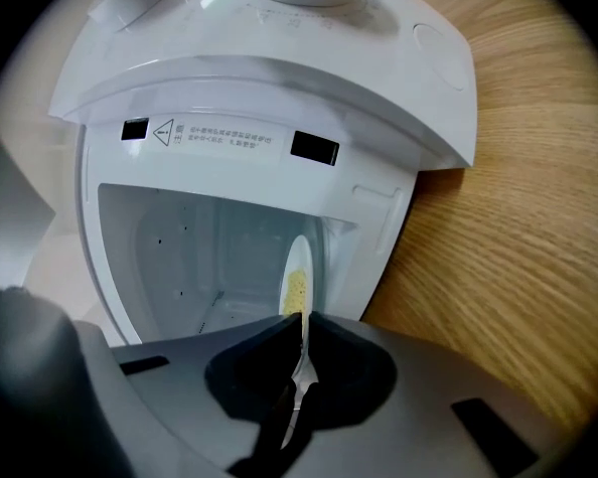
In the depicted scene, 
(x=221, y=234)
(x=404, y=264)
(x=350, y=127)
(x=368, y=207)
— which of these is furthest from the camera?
(x=221, y=234)

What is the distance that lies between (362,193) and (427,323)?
0.09m

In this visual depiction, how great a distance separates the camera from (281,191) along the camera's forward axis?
7.1 centimetres

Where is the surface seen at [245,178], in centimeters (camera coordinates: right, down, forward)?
(-2.5, -2.8, 6.7)

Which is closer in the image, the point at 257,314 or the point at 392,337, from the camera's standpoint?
the point at 392,337

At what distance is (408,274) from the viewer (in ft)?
0.31

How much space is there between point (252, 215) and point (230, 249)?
0.10 metres

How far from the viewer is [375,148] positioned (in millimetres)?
62

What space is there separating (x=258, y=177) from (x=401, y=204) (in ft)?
0.27

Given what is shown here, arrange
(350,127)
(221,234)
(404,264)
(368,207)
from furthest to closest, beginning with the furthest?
(221,234) > (404,264) > (368,207) > (350,127)

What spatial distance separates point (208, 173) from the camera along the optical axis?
0.06 metres

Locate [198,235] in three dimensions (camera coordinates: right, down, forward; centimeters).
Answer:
(-19.0, -0.6, 26.1)

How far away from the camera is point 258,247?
1.122ft

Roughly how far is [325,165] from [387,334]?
0.09 meters

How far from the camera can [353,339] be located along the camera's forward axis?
0.07m

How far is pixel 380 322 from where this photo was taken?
111mm

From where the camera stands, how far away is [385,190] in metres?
0.08

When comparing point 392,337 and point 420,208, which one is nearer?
point 392,337

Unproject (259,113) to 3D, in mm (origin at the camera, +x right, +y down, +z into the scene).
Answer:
(-17, -52, 51)

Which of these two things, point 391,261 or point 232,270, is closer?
point 391,261

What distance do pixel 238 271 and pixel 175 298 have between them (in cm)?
16.2

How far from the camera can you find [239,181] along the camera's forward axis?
67 millimetres

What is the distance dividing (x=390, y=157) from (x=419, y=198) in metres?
0.05
